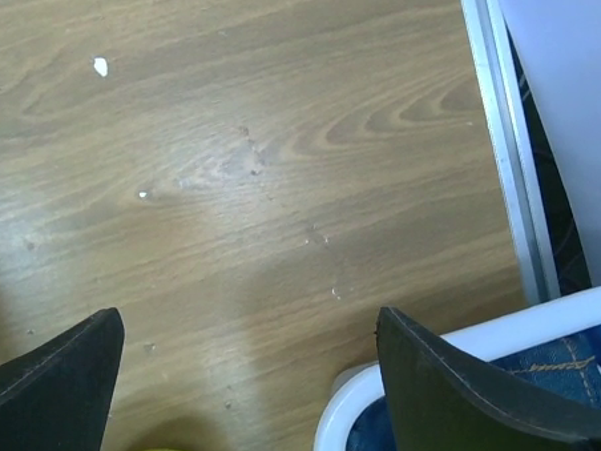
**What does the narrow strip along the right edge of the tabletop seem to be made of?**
It seems to be made of silvery metal, possibly aluminum.

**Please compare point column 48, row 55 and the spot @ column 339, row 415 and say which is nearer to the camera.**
the spot @ column 339, row 415

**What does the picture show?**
A worn, wood-grain surface with pale chips and marks is seen between two dark gripper fingers, with a white-rimmed container holding blue denim-like fabric at the lower right, a silvery strip and a pale panel at the right, and a bit of something yellow at the bottom edge.

